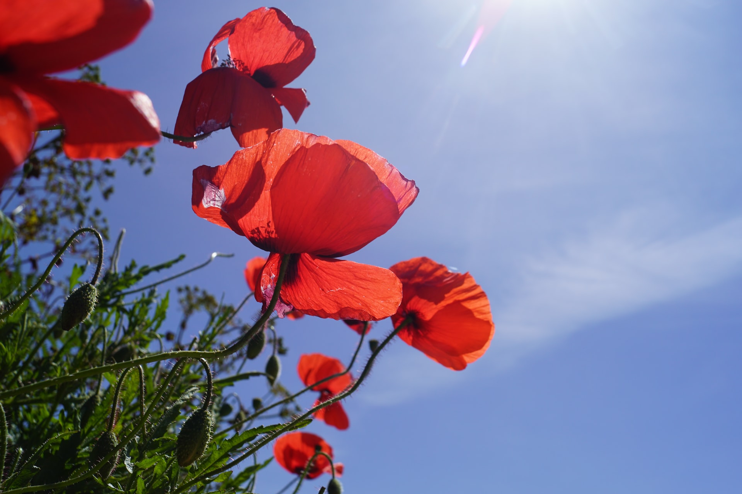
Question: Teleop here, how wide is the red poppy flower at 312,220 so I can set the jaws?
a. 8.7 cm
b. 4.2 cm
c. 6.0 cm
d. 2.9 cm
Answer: c

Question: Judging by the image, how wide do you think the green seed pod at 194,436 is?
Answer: 0.9 cm

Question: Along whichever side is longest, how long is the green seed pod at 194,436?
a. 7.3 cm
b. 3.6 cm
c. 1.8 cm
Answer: c

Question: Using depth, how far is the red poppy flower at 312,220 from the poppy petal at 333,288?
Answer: 2.8 cm

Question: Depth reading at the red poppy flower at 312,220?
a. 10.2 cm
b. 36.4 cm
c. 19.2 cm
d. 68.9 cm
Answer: c

